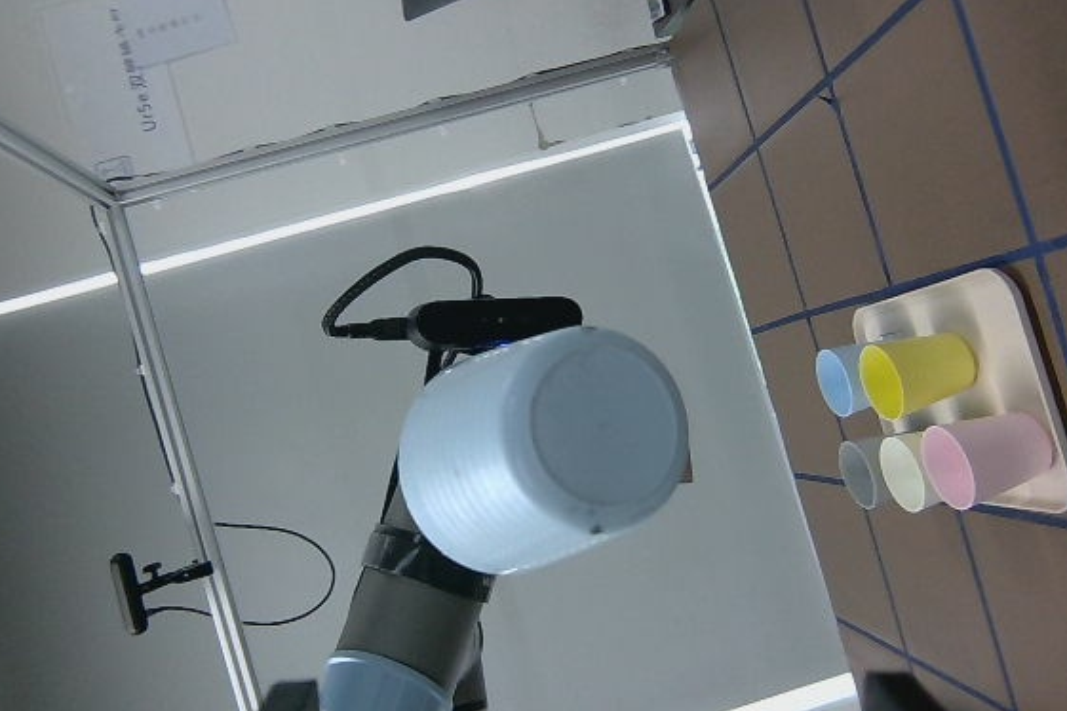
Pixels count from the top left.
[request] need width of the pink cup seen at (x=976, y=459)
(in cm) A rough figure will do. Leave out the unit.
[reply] 6
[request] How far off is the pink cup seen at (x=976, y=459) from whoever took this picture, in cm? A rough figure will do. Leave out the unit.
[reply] 74
